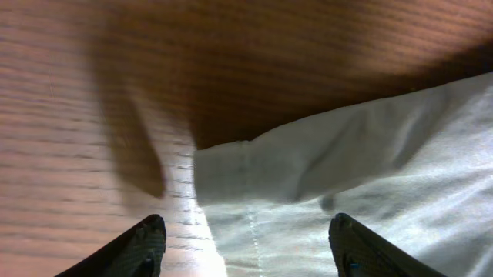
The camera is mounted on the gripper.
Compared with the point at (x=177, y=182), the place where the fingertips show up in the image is lower.
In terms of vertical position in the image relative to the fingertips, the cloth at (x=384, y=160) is further up.
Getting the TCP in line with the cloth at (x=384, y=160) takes 0.058 m right and 0.018 m up.
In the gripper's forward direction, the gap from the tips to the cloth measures 0.020 m.
